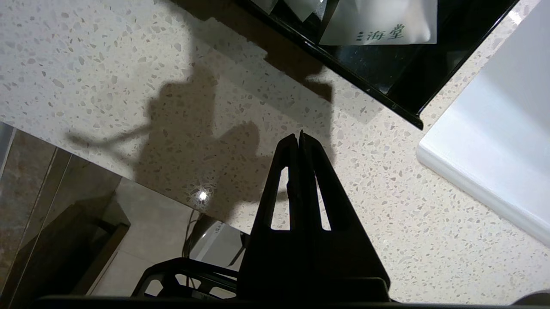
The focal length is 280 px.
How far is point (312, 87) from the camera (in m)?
0.195
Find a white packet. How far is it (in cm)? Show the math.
Position in the image: (369, 22)
Edges: (328, 22), (436, 22)
Span in the image = 436 - 328 = 108 px
True span ≈ 6.3 cm
Distance = focal length · true span / span in the image = 280 · 6.3 / 108 = 16.3 cm
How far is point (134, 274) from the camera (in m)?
1.489
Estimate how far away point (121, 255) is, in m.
1.432
